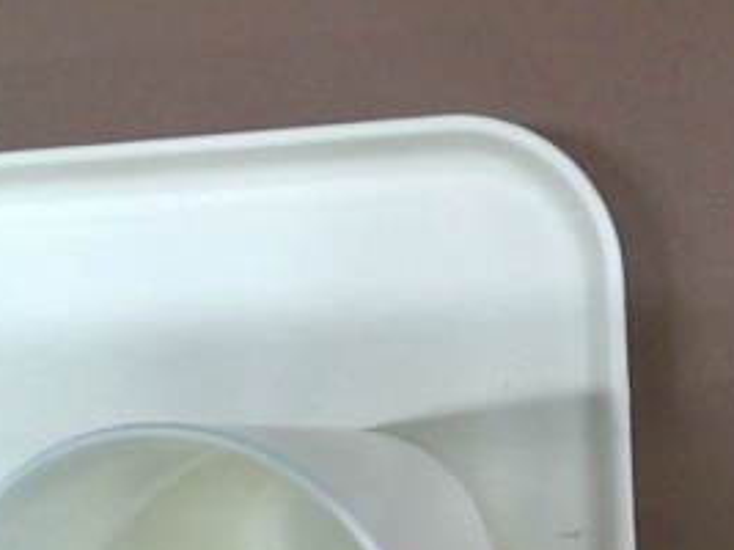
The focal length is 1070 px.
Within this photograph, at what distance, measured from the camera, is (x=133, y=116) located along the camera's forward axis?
9.84 inches

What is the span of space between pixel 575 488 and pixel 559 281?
4.2 centimetres

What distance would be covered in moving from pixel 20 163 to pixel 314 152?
0.07 meters

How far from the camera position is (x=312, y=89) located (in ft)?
0.78

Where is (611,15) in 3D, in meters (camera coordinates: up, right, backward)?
(0.053, 0.050, -0.215)

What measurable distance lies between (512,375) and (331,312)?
4.1 centimetres

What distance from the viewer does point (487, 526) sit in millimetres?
216

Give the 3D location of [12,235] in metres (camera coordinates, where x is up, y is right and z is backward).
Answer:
(0.008, -0.078, -0.256)

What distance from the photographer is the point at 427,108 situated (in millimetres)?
228

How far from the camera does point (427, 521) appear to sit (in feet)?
0.59

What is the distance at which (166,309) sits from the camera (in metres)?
0.24

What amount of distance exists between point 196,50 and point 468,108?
63 mm

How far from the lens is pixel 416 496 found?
0.611 feet

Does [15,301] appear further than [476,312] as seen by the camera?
Yes

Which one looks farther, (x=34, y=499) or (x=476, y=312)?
(x=476, y=312)

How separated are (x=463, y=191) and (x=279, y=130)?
4.4 cm

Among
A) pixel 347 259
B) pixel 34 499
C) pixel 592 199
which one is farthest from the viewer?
pixel 347 259

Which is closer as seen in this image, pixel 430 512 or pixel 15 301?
pixel 430 512

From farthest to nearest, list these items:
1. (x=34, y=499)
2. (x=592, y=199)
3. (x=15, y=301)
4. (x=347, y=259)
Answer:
(x=15, y=301)
(x=347, y=259)
(x=592, y=199)
(x=34, y=499)

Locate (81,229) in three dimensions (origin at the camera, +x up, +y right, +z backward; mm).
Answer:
(10, -62, -250)

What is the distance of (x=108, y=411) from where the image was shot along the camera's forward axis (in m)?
0.25

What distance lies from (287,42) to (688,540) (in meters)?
0.14

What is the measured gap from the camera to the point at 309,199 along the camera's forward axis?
9.14 inches
